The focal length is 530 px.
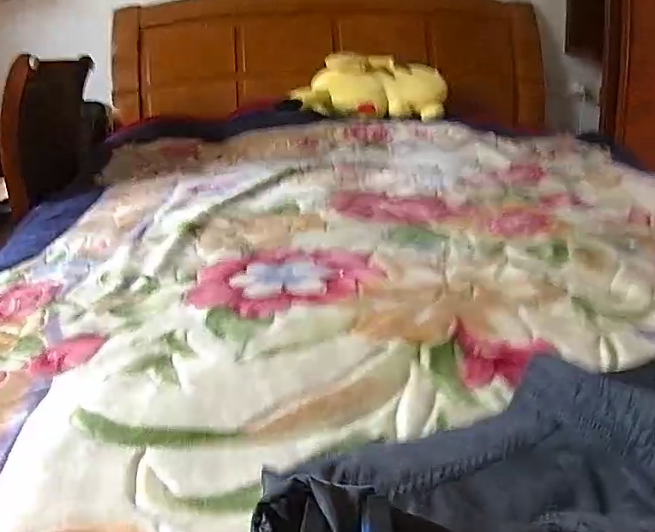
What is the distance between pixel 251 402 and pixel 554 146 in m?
1.342

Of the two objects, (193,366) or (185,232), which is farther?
(185,232)

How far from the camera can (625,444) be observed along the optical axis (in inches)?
9.95

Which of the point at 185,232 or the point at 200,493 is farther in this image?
the point at 185,232

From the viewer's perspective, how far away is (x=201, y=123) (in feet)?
4.636

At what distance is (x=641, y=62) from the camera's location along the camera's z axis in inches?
50.13

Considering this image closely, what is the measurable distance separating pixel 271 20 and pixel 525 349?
148.3 cm

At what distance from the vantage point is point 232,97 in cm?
158.5

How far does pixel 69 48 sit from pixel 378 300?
1628 millimetres

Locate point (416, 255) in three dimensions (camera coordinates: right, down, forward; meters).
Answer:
(0.101, -0.014, 0.604)

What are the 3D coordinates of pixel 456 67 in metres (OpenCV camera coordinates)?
(0.411, -0.677, 1.650)

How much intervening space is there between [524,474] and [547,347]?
0.587ft

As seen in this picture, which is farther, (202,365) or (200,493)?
(202,365)

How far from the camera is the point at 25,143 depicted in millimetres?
935

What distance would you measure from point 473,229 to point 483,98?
1148 millimetres

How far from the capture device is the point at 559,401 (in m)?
0.291

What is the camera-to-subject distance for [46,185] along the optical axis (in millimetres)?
1039

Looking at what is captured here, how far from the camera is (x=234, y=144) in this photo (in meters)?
1.304

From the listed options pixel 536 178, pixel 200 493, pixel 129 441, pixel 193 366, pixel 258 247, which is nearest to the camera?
pixel 200 493

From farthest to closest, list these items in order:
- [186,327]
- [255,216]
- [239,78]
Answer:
[239,78] > [255,216] > [186,327]

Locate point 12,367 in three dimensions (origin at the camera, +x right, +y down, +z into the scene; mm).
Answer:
(-277, 74, 402)

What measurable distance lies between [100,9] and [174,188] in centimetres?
102.7

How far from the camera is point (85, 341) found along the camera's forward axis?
436 mm
